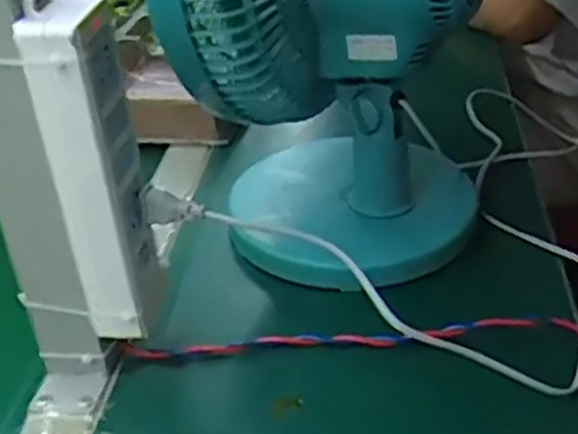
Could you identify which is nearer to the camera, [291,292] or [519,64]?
[291,292]

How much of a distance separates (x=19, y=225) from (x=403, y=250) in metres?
0.28

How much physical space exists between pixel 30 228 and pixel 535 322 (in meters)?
0.32

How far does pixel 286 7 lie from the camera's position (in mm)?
514

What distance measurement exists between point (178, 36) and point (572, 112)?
0.83 metres

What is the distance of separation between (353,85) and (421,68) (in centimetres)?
5.9

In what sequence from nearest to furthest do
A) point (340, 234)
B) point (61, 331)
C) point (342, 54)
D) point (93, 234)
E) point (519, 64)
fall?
point (93, 234) < point (61, 331) < point (342, 54) < point (340, 234) < point (519, 64)

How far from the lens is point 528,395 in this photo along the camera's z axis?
44.5 cm

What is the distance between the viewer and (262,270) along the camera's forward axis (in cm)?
58.7

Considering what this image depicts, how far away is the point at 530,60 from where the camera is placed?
3.924ft

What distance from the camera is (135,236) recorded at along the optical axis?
1.512 ft

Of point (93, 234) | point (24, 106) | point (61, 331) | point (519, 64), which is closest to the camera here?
point (24, 106)

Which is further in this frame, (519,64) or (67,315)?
(519,64)

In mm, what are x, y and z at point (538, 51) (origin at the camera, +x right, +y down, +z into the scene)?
(376, -249, 1151)

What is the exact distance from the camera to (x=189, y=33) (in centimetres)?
48.8

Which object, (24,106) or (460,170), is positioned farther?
(460,170)

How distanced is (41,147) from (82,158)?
0.070 feet

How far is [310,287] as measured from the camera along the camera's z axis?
1.855 ft

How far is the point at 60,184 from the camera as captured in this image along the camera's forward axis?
1.385 ft

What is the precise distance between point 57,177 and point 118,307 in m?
0.09

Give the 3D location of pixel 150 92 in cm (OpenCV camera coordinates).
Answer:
(-14.3, -12.9, 82.1)

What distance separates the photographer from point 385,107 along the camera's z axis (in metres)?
0.55

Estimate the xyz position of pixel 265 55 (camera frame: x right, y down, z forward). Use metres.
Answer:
(-0.015, -0.102, 0.496)
